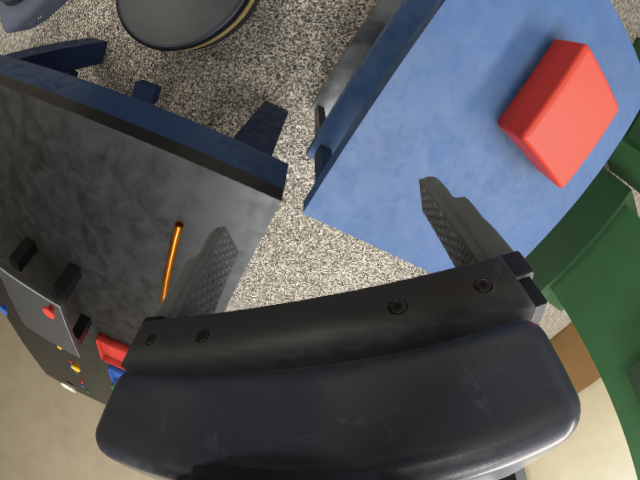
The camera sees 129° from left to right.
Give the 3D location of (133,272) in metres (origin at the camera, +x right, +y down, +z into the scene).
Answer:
(-0.488, 0.085, 0.629)

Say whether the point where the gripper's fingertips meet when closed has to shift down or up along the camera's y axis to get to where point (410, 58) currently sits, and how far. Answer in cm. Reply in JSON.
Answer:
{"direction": "up", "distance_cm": 23.0}

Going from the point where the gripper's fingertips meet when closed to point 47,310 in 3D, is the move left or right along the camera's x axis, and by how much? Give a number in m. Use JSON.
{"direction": "left", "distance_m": 0.664}

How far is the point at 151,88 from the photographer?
843 mm

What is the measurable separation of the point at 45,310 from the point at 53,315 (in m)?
0.025

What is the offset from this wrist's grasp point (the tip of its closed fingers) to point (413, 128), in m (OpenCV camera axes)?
(0.135, -0.149, 0.220)

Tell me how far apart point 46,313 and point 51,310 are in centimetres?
2.4

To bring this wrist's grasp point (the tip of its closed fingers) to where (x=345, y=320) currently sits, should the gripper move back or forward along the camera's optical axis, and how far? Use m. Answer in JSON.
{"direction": "back", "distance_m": 0.094}

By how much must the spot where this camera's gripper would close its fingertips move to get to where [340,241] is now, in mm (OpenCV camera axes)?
(120, 21, 1522)

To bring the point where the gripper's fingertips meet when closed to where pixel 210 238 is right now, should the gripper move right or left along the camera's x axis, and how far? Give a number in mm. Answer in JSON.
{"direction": "left", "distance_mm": 62}

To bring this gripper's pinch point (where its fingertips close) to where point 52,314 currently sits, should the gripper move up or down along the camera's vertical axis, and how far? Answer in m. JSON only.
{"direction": "down", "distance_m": 0.195}

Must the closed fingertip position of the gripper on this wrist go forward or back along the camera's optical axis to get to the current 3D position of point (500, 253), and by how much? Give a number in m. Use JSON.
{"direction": "back", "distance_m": 0.077}

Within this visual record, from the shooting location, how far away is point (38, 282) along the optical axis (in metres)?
0.672

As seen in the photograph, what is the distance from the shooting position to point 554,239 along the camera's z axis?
1511mm

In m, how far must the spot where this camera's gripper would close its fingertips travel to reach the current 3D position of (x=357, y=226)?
0.333

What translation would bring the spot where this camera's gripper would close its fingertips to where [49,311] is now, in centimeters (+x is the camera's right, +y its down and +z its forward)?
(-65.9, 18.6, 29.5)

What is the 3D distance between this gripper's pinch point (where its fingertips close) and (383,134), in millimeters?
281

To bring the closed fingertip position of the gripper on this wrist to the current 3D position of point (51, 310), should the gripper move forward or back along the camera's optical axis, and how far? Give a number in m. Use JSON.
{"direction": "forward", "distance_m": 0.301}

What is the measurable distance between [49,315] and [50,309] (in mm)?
21

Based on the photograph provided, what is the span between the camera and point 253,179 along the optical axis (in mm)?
524
